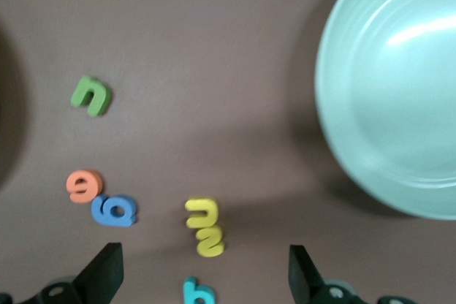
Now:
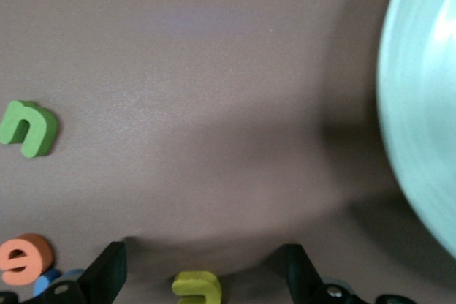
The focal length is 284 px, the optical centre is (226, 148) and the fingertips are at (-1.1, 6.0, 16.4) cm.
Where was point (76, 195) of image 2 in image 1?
[121, 144]
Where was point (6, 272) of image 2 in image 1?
[72, 194]
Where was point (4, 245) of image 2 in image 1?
[72, 175]
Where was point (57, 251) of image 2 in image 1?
[106, 182]
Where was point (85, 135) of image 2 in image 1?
[129, 103]
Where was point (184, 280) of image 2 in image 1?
[194, 200]
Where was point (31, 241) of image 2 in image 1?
[90, 173]
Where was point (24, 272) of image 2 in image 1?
[85, 194]
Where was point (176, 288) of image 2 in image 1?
[188, 205]
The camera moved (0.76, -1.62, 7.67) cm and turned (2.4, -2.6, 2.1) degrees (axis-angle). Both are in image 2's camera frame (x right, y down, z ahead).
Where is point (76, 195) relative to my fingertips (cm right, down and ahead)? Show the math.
In image 1: (121, 144)
Lens distortion: small
Without the rotation = (121, 144) rotated by (-2.4, 2.6, -2.1) degrees = (136, 159)
Parallax in x = 136 - 76 = 60 px
Pixels from centre = 136 - 226 = -90 px
Depth = (focal length * move right - pixels from centre * move ahead) / parallax = (284 * 0.76 - (-90) * 7.67) / 60 = (215.84 - (-690.3)) / 60 = 906.14 / 60 = 15.1 cm
Right of the camera ≈ -8.1 cm
Down from the camera ≈ 2.6 cm
From the fingertips = (right, down, depth) - fingertips = (-8.1, 2.6, 15.1) - (-1.1, 6.0, 16.4) = (-7.0, -3.4, -1.3) cm
Would closing now pinch that exact spot? no
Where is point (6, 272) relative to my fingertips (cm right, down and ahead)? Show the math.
In image 1: (72, 194)
Lens distortion: small
Without the rotation = (72, 194) rotated by (-2.4, 2.6, -2.1) degrees = (89, 210)
Parallax in x = 89 - 6 = 83 px
Pixels from centre = 89 - 226 = -137 px
Depth = (focal length * move right - pixels from centre * move ahead) / parallax = (284 * 0.76 - (-137) * 7.67) / 83 = (215.84 - (-1050.79)) / 83 = 1266.63 / 83 = 15.3 cm
Right of the camera ≈ -12.0 cm
Down from the camera ≈ 6.8 cm
From the fingertips = (right, down, depth) - fingertips = (-12.0, 6.8, 15.3) - (-1.1, 6.0, 16.4) = (-10.9, 0.8, -1.1) cm
Would closing now pinch that exact spot? no
